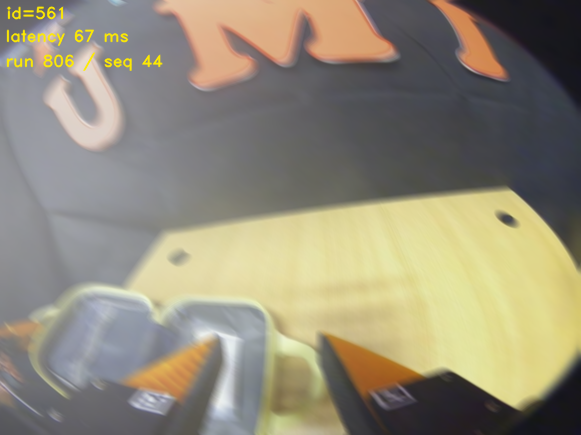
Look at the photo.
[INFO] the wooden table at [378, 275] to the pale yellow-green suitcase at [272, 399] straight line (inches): 11.2
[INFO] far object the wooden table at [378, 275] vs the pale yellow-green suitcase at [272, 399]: wooden table
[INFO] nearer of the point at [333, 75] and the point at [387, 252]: point at [333, 75]
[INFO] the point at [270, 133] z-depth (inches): 16.7
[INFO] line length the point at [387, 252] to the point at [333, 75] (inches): 14.8
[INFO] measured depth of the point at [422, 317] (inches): 11.5
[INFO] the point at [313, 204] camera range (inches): 22.1
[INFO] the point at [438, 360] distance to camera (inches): 8.7
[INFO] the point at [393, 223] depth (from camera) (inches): 19.1
